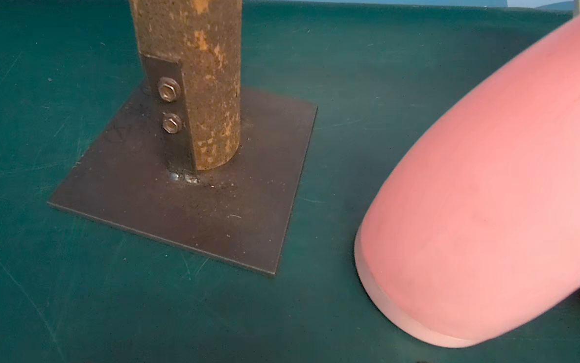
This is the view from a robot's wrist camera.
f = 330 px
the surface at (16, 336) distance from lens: 5.5 inches.
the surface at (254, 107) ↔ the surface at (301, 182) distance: 2.7 inches.
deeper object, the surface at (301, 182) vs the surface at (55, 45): The surface at (55, 45).
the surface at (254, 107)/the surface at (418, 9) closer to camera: The surface at (254, 107).
